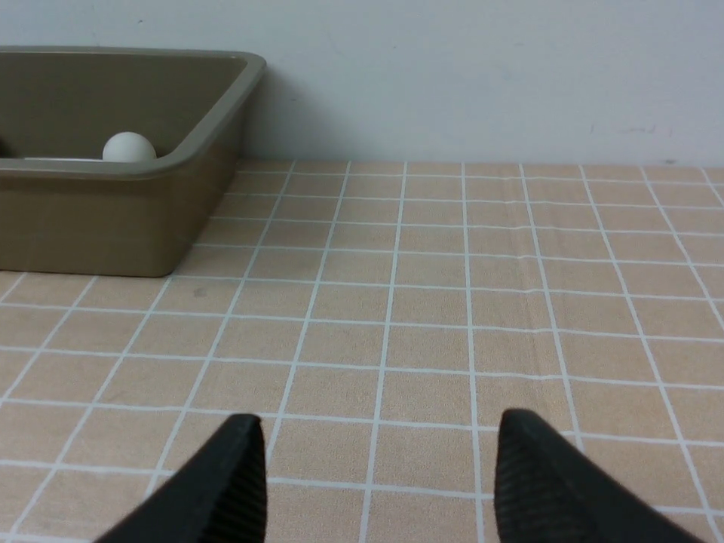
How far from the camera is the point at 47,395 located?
0.354 meters

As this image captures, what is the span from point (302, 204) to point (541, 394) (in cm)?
25.8

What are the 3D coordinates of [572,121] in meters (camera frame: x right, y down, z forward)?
(0.174, -0.124, 0.570)

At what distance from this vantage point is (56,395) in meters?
0.354

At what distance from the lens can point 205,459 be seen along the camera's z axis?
96 mm

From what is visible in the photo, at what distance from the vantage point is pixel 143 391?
0.356 metres

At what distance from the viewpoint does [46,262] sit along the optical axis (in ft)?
1.447

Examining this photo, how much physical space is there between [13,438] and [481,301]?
266mm

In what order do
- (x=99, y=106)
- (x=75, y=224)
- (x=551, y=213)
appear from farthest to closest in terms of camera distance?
(x=99, y=106), (x=551, y=213), (x=75, y=224)

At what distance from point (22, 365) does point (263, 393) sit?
13.7 centimetres

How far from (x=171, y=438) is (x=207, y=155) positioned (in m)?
0.208

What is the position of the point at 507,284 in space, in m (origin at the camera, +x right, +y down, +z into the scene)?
(0.092, 0.008, 0.436)

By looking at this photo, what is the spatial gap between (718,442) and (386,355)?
6.56 inches

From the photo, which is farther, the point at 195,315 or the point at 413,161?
the point at 413,161

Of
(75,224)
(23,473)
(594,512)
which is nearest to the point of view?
(594,512)

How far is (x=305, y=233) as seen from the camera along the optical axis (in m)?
0.495

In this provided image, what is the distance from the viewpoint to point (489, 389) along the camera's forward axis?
0.354 m

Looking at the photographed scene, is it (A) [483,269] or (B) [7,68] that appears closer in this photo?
(A) [483,269]

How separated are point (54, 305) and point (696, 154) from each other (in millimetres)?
507

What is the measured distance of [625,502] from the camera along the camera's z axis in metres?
0.084

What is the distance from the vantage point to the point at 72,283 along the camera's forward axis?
44.2 cm

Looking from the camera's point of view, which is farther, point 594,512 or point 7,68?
point 7,68

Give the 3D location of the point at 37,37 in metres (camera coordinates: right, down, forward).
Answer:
(-0.269, -0.194, 0.571)
